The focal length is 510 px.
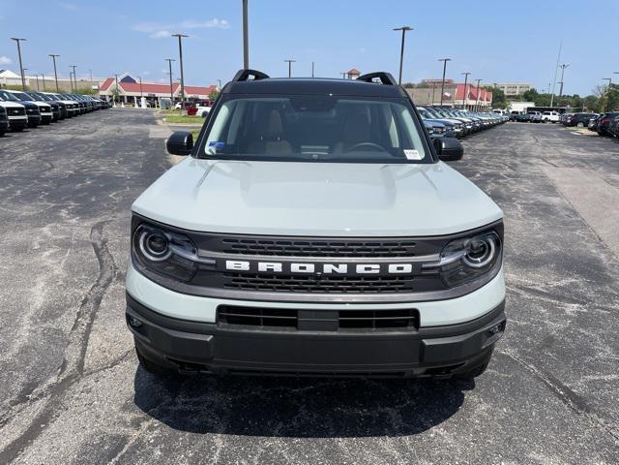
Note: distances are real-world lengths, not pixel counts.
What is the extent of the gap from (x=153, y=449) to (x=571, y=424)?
7.44 ft

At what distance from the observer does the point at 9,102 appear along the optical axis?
21.9 m

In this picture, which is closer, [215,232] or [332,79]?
[215,232]

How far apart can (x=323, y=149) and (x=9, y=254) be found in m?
3.99

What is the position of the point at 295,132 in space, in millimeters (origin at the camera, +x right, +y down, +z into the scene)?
(-103, -736, 3740)

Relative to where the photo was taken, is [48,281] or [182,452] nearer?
[182,452]

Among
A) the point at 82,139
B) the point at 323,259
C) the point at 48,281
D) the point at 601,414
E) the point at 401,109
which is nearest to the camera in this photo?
the point at 323,259

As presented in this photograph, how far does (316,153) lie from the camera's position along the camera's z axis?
3598mm

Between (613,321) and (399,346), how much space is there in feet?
9.58

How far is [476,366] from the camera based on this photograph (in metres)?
2.61

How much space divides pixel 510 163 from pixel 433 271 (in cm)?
1434

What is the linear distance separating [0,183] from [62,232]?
14.4 ft

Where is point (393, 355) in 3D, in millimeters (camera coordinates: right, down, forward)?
(380, 556, 2311)

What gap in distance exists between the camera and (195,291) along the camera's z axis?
91.4 inches

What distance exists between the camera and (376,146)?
12.1 feet

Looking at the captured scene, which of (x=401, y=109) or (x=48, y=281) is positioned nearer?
(x=401, y=109)

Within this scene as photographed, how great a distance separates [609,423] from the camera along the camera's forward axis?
112 inches

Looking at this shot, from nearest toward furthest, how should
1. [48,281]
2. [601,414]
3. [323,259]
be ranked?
[323,259] → [601,414] → [48,281]

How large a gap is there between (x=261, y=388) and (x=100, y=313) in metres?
1.74

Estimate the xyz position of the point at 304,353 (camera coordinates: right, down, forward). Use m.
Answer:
(-0.02, 0.54, 2.29)

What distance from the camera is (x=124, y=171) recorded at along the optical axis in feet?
37.7

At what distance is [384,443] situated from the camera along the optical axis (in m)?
2.66

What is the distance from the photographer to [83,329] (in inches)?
151
